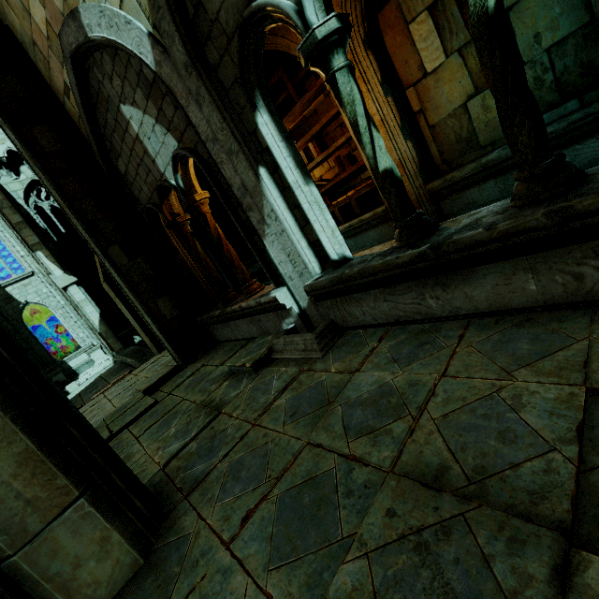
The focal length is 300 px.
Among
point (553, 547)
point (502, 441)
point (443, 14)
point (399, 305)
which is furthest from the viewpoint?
point (443, 14)

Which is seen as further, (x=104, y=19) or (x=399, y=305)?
(x=104, y=19)

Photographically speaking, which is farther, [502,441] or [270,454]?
[270,454]

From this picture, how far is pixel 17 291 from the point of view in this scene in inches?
776

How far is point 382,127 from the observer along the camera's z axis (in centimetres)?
533

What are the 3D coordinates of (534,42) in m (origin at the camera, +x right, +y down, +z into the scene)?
(3.22, -3.52, 4.10)

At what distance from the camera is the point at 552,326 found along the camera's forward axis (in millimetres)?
2057

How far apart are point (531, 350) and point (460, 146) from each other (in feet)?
15.3

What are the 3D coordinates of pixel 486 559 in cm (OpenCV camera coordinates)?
(71, 99, 115)

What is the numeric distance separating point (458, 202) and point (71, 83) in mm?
7010

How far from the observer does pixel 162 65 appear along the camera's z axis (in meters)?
3.48

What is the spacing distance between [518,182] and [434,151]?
411 cm

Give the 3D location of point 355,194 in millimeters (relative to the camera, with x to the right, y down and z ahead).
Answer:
(1239, -2343, 6664)

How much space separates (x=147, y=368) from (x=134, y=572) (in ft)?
25.1

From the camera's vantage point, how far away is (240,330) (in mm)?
5820

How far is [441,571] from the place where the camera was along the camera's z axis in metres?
1.18

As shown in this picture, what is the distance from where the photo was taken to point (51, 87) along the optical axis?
575 centimetres

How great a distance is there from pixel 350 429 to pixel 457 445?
74cm

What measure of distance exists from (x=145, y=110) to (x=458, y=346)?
200 inches

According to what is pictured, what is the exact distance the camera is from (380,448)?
1881 millimetres

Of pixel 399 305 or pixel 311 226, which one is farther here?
pixel 311 226

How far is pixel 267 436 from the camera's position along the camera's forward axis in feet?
8.79

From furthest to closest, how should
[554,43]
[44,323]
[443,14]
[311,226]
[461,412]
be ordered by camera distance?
[44,323] → [443,14] → [554,43] → [311,226] → [461,412]
